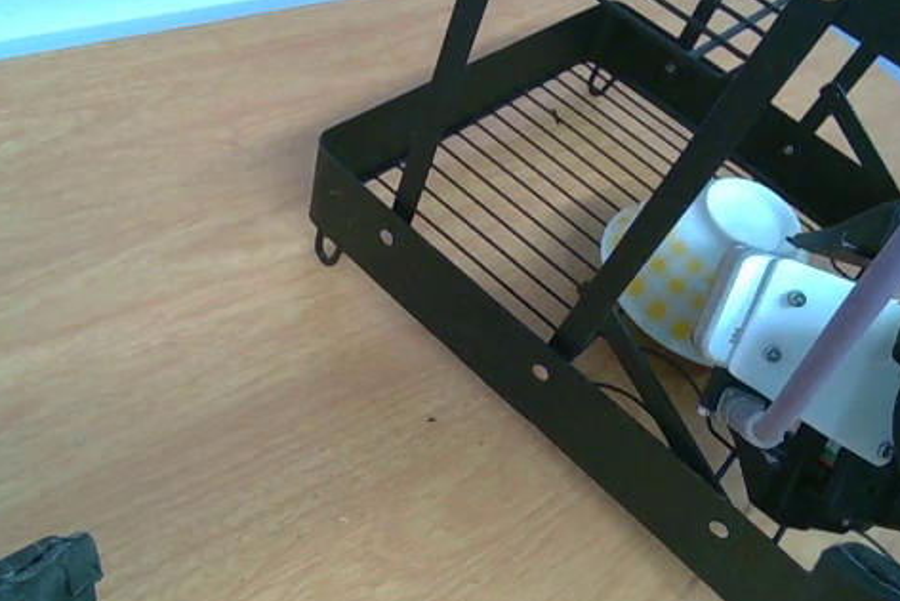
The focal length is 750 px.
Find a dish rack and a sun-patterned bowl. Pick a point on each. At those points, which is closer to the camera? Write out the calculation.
Dish rack: at (471, 191), depth ≈ 46.4 cm
Sun-patterned bowl: at (738, 210), depth ≈ 38.4 cm
Depths: 38.4 < 46.4
Answer: sun-patterned bowl
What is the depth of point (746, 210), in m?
0.39
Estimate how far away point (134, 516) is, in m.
0.30
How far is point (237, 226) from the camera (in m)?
0.40
